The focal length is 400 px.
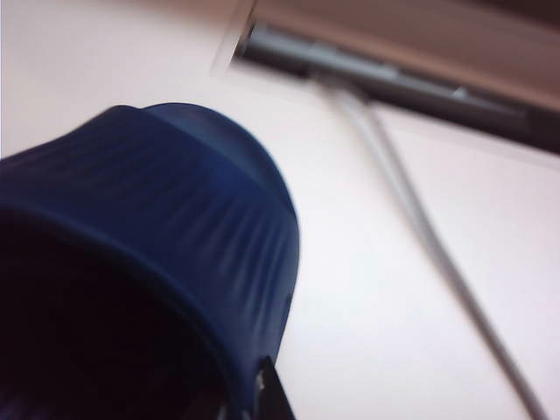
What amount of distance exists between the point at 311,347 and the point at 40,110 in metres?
0.255

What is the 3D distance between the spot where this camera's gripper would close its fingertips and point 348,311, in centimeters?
17.0

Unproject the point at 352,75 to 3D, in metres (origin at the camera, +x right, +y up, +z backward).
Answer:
(0.063, 0.125, -0.375)

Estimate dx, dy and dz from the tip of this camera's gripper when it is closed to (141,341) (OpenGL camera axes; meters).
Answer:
(-0.027, 0.004, -0.004)

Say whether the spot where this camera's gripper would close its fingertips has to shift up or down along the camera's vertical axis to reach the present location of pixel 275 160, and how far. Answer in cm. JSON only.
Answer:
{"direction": "up", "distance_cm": 7.4}

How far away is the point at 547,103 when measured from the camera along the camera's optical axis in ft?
1.332

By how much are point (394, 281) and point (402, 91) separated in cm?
19.5

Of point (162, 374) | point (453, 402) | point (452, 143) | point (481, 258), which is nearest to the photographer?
point (162, 374)

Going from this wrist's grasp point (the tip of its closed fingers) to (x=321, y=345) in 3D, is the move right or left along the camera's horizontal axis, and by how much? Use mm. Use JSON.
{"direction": "right", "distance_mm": 31}

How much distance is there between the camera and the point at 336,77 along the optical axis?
368 millimetres

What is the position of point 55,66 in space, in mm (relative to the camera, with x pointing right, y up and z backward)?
(-181, 112, -316)

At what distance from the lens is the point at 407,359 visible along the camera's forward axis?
0.246 metres

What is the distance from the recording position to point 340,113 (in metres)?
0.346

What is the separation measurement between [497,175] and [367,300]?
0.566 ft

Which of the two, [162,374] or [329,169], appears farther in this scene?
[329,169]

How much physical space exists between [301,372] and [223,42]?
0.941 ft

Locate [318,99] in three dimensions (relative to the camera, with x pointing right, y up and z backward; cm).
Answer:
(3.0, 9.6, -34.9)

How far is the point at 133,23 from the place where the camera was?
356 millimetres

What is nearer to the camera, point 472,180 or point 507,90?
point 472,180

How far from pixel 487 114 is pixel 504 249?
0.147 meters

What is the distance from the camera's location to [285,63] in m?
0.366

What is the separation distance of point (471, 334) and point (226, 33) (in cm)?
32.1

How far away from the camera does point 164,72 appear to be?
0.333m

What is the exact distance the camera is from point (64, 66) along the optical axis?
317 mm

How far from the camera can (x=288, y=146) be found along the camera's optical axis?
1.038 feet

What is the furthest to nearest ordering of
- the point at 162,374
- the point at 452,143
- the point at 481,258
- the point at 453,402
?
the point at 452,143
the point at 481,258
the point at 453,402
the point at 162,374

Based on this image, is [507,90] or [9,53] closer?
[9,53]
